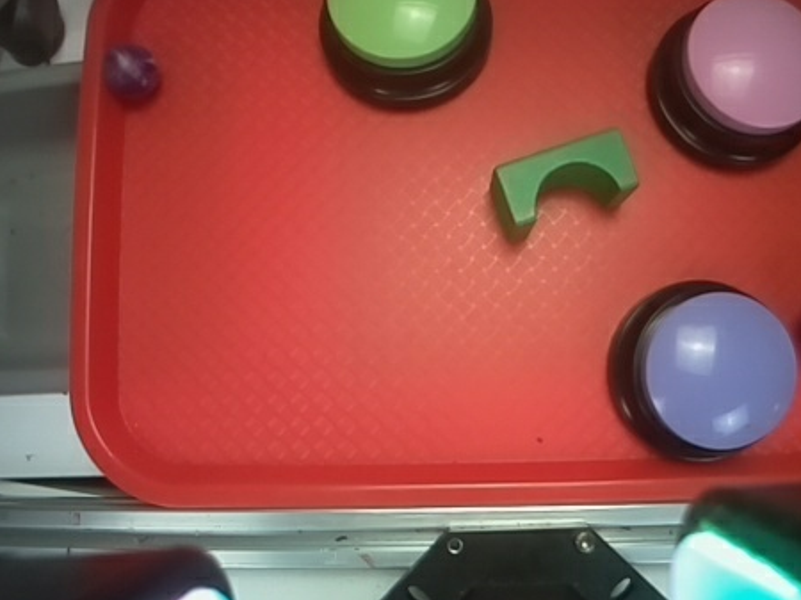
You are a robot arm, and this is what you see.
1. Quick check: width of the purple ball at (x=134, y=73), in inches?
Just about 1.1 inches.
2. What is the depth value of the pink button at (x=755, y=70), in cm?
Its depth is about 26.0 centimetres.
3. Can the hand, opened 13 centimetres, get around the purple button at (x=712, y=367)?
yes
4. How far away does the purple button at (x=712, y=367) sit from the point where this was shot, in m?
0.250 metres from the camera.
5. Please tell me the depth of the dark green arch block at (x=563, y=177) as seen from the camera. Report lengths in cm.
It's about 27.4 centimetres away.
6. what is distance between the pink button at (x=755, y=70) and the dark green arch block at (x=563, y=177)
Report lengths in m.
Somewhere around 0.101 metres.
